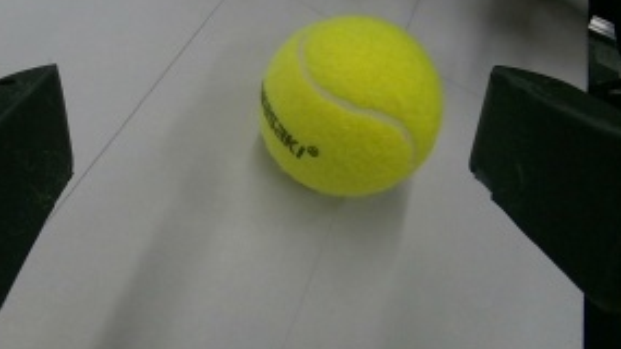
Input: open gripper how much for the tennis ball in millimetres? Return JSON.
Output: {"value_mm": 60}
